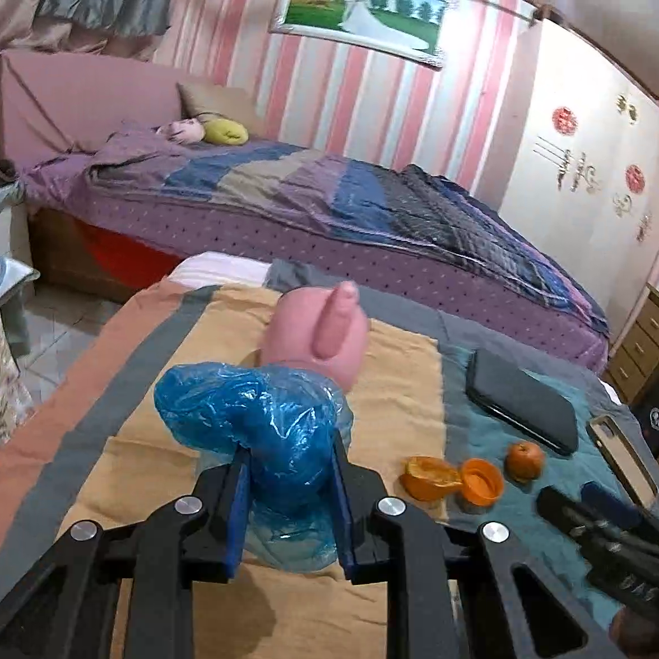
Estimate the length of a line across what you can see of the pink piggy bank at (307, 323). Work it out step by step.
Real size: about 7.0 cm
Edges: (274, 312), (366, 343)
Size in pixels = sqrt((366 - 274)^2 + (343 - 312)^2) = 97 px
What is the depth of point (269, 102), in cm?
218.5
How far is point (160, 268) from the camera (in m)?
0.94
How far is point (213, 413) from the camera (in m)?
0.10
